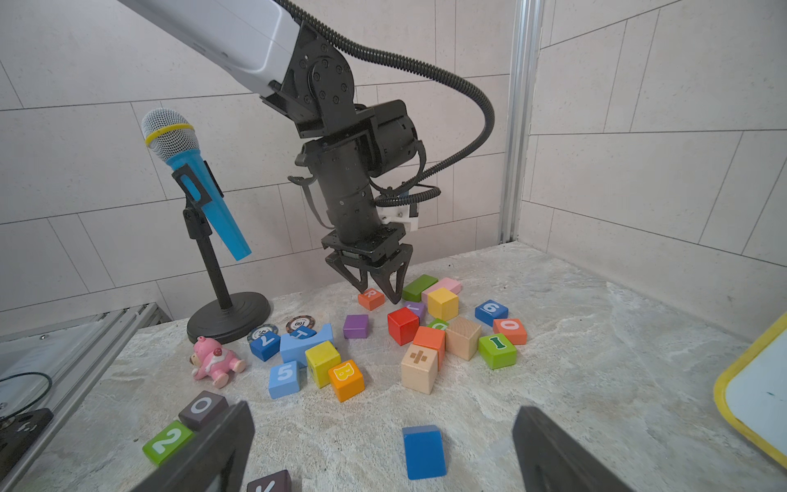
If the toy microphone got shoved toward the blue block at x=424, y=456, would it move to the right from the camera's view? Answer: yes
Viewing the camera frame through a mirror by mistake, on which side of the gripper would the toy microphone seem to be, right or left? Answer: right
